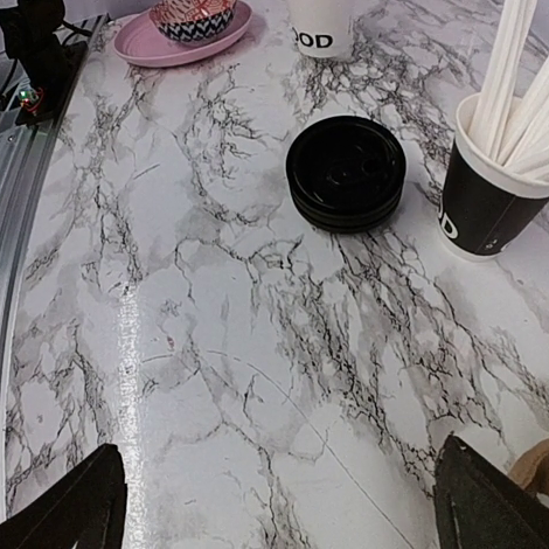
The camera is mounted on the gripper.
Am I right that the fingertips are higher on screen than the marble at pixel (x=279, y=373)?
no
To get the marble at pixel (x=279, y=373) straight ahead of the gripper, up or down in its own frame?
down
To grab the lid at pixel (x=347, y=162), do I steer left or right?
right
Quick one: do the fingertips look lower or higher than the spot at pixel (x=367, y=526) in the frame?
higher
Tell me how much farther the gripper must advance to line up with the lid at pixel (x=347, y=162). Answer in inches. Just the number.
9.9
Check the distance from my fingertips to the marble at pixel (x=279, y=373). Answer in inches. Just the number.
6.7
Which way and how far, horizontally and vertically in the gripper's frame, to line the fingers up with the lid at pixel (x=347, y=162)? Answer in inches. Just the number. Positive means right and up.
2.2, 1.0
